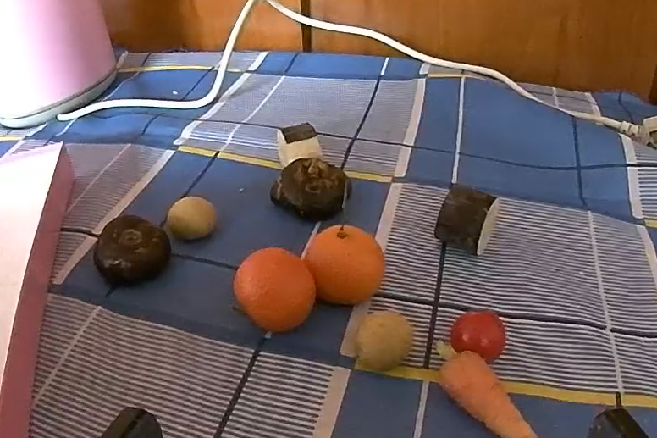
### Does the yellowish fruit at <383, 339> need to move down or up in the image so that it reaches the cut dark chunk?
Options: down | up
up

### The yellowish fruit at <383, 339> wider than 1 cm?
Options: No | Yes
Yes

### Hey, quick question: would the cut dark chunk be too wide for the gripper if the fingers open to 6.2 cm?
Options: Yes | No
No

